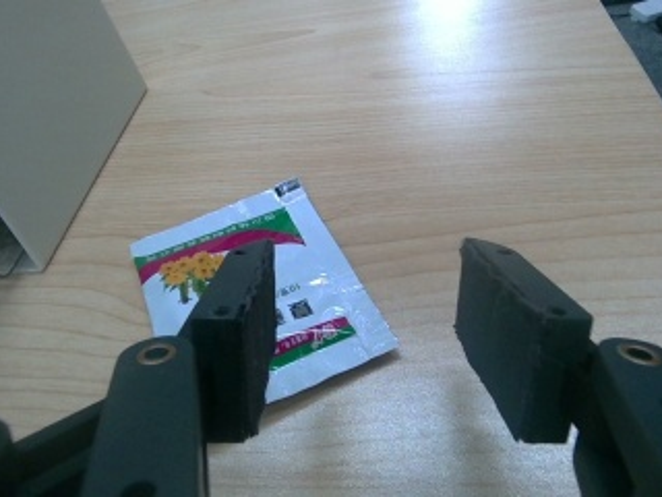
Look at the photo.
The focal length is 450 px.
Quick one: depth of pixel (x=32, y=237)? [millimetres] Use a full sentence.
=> From where the picture was taken, pixel (x=32, y=237) is about 176 mm away.
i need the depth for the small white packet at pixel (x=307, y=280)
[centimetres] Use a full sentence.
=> Seen from the camera, the small white packet at pixel (x=307, y=280) lies at a depth of 15.5 cm.
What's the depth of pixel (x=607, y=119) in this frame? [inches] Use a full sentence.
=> Pixel (x=607, y=119) lies at roughly 7.1 in from the camera.
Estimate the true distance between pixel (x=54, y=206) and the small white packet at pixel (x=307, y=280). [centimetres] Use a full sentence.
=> The straight-line distance between pixel (x=54, y=206) and the small white packet at pixel (x=307, y=280) is 11.6 cm.
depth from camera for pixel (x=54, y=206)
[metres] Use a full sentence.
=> From the viewpoint of this photo, pixel (x=54, y=206) is 0.188 m away.
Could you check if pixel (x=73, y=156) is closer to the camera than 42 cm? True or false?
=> true
